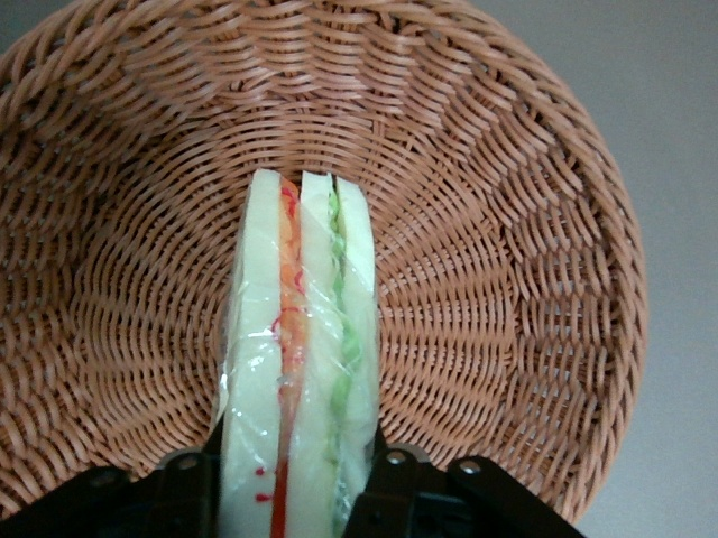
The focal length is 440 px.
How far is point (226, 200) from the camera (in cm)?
20.5
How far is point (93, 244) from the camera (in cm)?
19.7
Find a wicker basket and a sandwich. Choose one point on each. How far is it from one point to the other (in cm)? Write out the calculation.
Wicker basket: at (143, 109), depth ≈ 18.2 cm
Sandwich: at (300, 398), depth ≈ 12.8 cm
Offset across the image ≈ 12.9 cm
Depth offset = 18.2 - 12.8 = 5.4 cm
Distance = sqrt(offset across the image^2 + depth offset^2) = sqrt(12.9^2 + 5.4^2) = 14.0 cm
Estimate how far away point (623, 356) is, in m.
0.19
